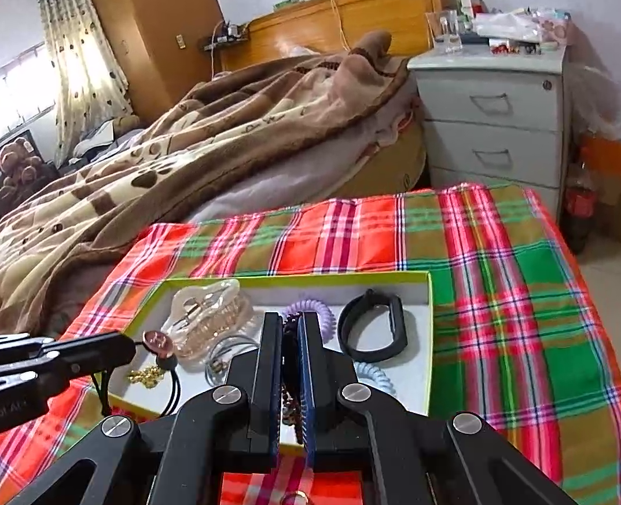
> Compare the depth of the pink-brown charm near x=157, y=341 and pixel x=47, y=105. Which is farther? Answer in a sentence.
Pixel x=47, y=105 is further away.
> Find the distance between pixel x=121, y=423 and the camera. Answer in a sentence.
The depth is 6 centimeters.
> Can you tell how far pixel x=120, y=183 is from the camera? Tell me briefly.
About 89 centimeters from the camera.
